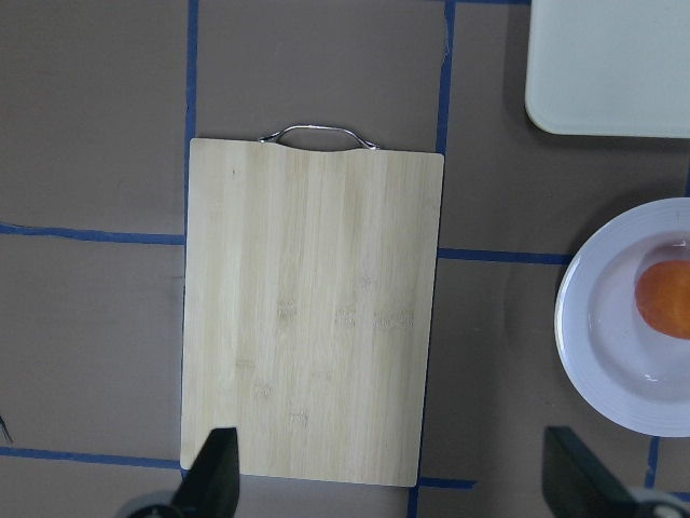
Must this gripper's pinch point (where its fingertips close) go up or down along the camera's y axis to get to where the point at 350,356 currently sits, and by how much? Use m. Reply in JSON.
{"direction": "down", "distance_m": 0.038}

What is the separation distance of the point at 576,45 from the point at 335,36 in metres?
0.223

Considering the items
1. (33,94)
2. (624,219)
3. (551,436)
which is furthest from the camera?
(33,94)

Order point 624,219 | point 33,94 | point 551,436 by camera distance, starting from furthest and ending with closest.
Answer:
point 33,94 > point 624,219 > point 551,436

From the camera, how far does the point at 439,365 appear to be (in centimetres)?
50.4

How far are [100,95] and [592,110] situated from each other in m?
0.470

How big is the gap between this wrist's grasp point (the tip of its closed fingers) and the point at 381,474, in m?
0.384

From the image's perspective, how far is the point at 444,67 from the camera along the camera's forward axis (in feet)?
1.550

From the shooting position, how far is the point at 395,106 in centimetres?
47.8

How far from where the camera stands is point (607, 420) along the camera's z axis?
0.506 meters

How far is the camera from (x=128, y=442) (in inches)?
20.66

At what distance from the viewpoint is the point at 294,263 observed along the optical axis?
48.9 centimetres

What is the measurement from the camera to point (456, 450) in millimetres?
512

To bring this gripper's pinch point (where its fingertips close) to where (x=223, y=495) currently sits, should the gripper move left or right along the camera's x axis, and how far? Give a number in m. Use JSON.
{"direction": "left", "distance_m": 0.045}

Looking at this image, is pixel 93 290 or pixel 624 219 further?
pixel 93 290

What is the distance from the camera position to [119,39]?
0.480 m

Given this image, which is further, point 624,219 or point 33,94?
point 33,94

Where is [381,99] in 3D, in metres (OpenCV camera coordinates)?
(0.032, -0.154, 0.478)

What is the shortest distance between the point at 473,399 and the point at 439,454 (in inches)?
2.67

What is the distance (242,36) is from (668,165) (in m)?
0.425

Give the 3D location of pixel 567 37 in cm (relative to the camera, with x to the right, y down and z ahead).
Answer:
(20.3, -20.7, 46.1)

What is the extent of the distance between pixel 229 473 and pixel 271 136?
0.392m

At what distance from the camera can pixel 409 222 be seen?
48.2cm

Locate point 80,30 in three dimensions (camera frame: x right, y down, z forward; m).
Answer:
(-0.258, -0.222, 0.481)

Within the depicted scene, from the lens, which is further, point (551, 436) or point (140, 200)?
point (140, 200)

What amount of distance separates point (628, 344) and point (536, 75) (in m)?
0.274

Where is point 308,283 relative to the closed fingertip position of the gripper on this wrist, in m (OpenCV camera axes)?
(-0.051, -0.036, 0.331)
